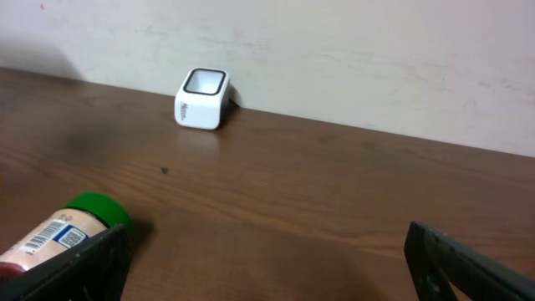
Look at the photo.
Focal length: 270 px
| remaining fingertip advance to the barcode near (56,226) | 3.8 inches |
| the barcode near (56,226) sideways distance from gripper | left: 6.6 inches |
